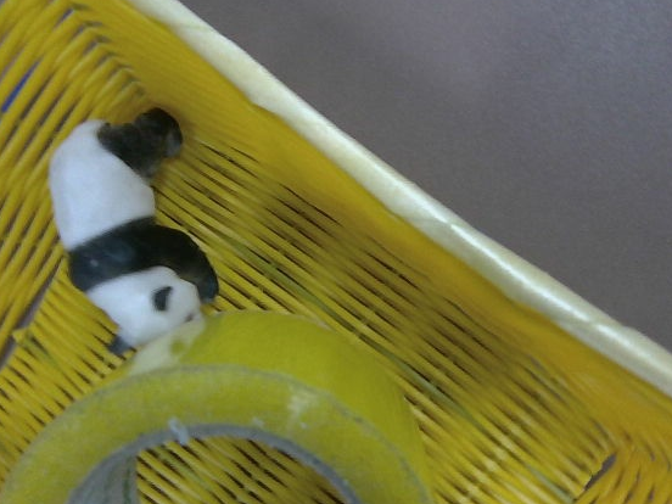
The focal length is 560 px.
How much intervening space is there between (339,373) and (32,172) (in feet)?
0.536

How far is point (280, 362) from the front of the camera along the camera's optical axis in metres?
0.109

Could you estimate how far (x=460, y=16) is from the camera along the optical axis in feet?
0.685

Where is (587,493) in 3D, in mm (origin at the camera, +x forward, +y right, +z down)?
(208, 94, 90)

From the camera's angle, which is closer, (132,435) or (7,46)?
(132,435)

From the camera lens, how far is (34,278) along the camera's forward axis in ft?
0.771

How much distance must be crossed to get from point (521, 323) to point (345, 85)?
0.113 meters

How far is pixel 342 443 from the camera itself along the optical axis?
4.08 inches

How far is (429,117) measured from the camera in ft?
0.703

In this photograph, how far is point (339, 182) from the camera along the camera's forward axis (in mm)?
166

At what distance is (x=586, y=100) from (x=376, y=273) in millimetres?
102

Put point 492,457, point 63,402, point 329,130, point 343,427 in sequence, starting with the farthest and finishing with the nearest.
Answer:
point 63,402 → point 492,457 → point 329,130 → point 343,427

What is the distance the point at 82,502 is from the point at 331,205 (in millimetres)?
119

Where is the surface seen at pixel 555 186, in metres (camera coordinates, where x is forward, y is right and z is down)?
(0.210, 0.083, -0.025)

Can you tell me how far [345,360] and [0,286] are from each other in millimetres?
175

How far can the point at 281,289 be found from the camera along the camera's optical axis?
223 millimetres

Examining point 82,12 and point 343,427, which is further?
point 82,12

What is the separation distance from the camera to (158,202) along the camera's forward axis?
229 millimetres

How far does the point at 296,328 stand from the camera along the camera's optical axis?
12.6cm

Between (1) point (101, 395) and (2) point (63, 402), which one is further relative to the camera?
(2) point (63, 402)

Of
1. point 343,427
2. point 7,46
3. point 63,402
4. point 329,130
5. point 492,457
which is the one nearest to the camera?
point 343,427

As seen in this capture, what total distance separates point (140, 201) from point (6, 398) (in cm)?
12.0

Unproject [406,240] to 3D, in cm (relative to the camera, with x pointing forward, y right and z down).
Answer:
(17.1, 2.1, -0.4)
